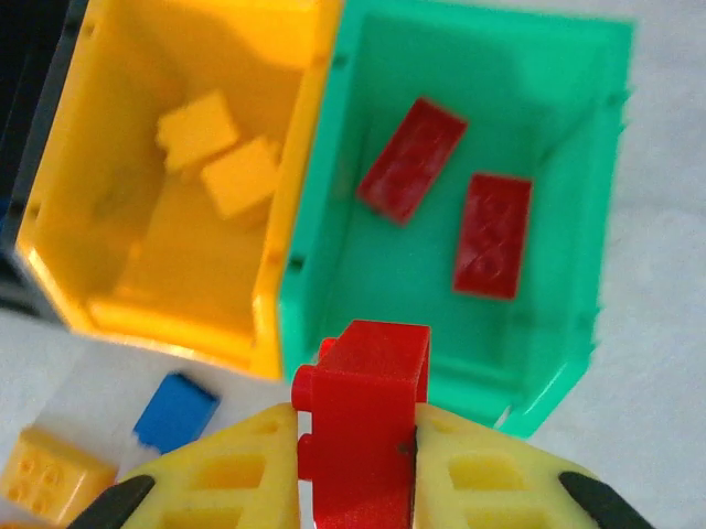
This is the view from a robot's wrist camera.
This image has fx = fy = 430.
The estimated depth of point (x=39, y=262) from the camera is 195 mm.
The photo places the red brick at (x=371, y=375) at a depth of 76 mm.
From the viewpoint of this photo, point (x=391, y=454) is 77 mm away.
